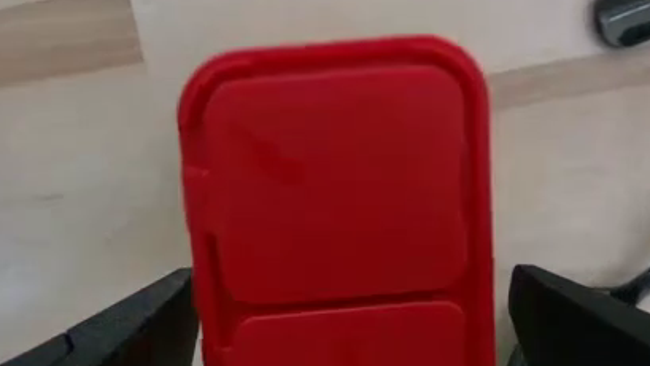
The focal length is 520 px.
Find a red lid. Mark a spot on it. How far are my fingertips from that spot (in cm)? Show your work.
Where the fingertips would meet: at (357, 287), depth: about 11.0 cm
Red lid: at (334, 131), depth: about 7.6 cm
Forward = object depth - fingertip depth = 7.6 - 11.0 = -3.4 cm
Right of the fingertips: about -0.6 cm
Down from the fingertips: about -2.9 cm
Straight-line distance = sqrt(forward^2 + right^2 + down^2) = sqrt((-3.4)^2 + (-0.6)^2 + (-2.9)^2) = 4.5 cm
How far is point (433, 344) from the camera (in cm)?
8.1
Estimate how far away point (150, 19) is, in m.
0.15
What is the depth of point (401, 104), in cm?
7.5
